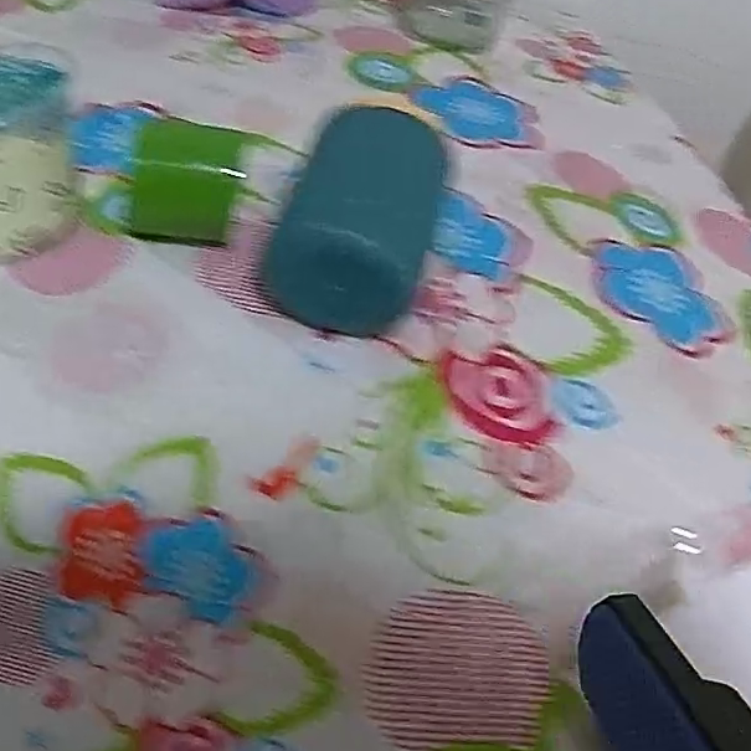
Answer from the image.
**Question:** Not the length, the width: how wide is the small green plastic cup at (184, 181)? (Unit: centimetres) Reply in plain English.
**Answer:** Looks like 4.7 centimetres.

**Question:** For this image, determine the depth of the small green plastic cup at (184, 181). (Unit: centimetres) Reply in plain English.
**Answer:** The depth is 30.5 centimetres.

